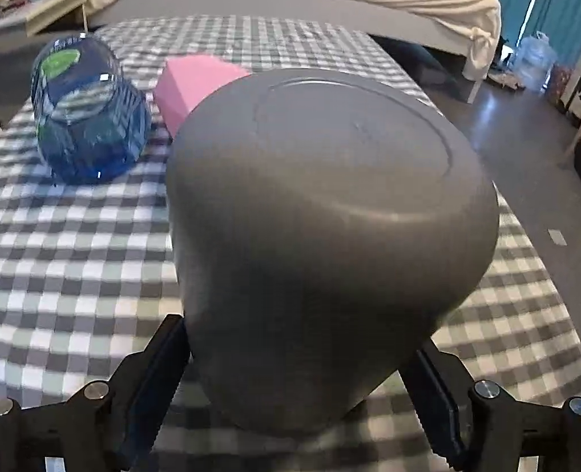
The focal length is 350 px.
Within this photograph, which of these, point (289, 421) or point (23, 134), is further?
point (23, 134)

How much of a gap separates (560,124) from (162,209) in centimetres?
260.7

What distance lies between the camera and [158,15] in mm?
1141

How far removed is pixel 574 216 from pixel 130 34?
158.4 centimetres

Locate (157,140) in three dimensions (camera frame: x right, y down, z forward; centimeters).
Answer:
(-9.0, -6.4, 22.1)

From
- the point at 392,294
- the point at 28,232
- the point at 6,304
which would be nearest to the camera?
the point at 392,294

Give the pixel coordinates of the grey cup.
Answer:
[326,231]

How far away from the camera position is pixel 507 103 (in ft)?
5.711

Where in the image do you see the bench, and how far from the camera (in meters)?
(35, 285), 0.138 meters

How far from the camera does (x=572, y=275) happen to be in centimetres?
89.1

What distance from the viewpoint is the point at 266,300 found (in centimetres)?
5.7

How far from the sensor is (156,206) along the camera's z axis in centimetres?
18.2

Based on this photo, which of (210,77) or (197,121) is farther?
(210,77)

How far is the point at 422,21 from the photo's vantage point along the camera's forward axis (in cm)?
123.2

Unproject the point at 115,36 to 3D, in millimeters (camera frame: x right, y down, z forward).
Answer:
(-224, -252, 354)

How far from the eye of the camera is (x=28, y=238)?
0.506ft

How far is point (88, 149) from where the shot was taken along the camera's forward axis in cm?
16.8

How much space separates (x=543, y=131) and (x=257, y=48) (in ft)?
6.551

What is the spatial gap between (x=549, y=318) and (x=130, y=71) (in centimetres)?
39.0
